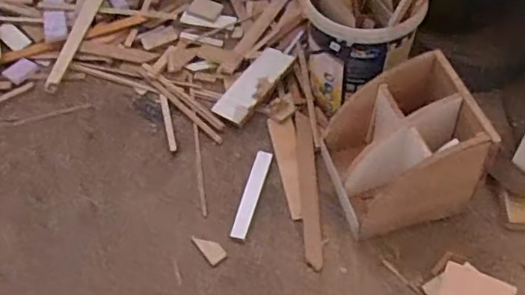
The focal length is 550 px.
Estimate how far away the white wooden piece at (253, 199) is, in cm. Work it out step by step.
Endpoints: (266, 151), (236, 239)
True size ≈ 25.6 cm
Size in the image = √((266 − 236)² + (239 − 151)²) = 93 px
Depth = focal length × true size / size in the image = 550 × 25.6 / 93 = 151.4 cm
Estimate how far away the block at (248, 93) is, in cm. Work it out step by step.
Endpoints: (281, 51), (224, 118)
True size ≈ 27.2 cm
Size in the image = √((281 − 224)² + (118 − 51)²) = 88 px
Depth = focal length × true size / size in the image = 550 × 27.2 / 88 = 170.0 cm
